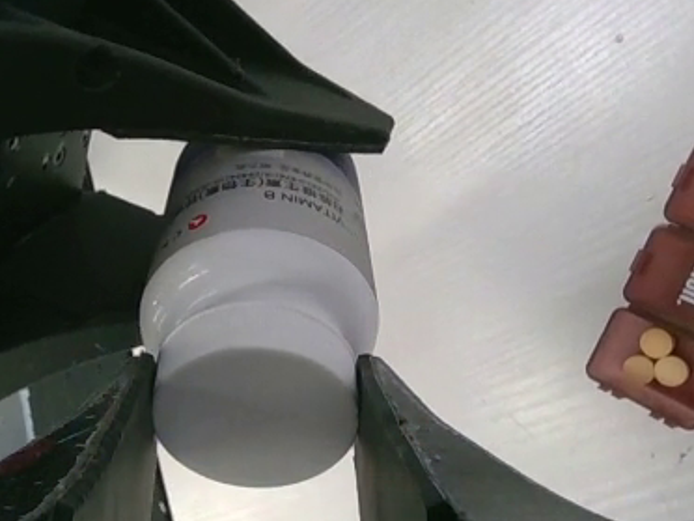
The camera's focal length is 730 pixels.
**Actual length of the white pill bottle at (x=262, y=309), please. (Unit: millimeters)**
The true length of the white pill bottle at (x=262, y=309), not its pixel size, is 71 mm.

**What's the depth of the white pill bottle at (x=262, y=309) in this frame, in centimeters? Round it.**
The white pill bottle at (x=262, y=309) is at a depth of 13 cm.

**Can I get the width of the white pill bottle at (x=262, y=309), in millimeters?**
The width across the white pill bottle at (x=262, y=309) works out to 47 mm.

